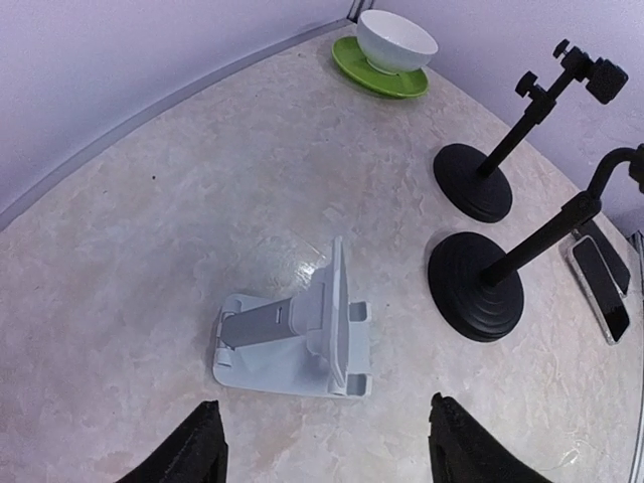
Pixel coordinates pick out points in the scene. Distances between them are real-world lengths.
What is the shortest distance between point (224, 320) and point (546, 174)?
535 mm

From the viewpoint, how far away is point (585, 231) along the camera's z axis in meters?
0.431

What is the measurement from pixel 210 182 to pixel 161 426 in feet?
0.655

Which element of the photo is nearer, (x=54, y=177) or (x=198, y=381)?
(x=198, y=381)

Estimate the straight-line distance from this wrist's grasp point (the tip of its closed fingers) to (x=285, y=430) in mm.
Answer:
145

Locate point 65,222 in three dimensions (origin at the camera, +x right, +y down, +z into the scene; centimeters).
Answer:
(-20.8, -1.6, 23.6)

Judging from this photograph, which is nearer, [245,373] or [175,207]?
[245,373]

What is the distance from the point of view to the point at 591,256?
396mm

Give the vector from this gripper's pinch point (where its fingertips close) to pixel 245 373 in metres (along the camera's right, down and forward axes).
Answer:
(-0.052, 0.036, 0.125)

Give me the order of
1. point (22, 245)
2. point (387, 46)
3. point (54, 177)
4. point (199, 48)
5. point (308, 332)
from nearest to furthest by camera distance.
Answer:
point (308, 332), point (22, 245), point (54, 177), point (199, 48), point (387, 46)

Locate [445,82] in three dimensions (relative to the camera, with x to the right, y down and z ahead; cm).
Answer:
(20.6, -27.0, 53.5)

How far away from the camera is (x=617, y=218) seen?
0.564 metres

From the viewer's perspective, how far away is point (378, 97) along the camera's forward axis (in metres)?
0.444

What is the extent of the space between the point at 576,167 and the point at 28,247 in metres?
0.826

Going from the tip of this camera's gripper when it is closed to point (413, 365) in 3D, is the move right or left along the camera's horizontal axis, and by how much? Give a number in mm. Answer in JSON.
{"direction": "right", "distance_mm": 70}

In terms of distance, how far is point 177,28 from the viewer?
11.69 inches

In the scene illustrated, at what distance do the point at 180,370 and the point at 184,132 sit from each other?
8.73 inches

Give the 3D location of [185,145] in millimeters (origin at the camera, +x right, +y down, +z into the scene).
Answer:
(-129, -91, 308)

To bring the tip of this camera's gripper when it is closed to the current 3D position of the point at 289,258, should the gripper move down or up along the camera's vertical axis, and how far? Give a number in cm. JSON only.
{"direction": "up", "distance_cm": 3.8}

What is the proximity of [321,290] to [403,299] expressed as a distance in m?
0.143

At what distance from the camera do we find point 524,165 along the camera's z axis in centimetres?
48.0

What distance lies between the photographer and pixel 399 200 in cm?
35.2

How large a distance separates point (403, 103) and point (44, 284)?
458 millimetres

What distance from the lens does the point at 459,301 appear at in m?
0.293

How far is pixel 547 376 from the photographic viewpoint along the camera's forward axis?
0.975 ft

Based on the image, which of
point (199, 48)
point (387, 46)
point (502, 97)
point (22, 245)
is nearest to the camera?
point (22, 245)

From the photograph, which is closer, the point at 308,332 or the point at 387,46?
the point at 308,332
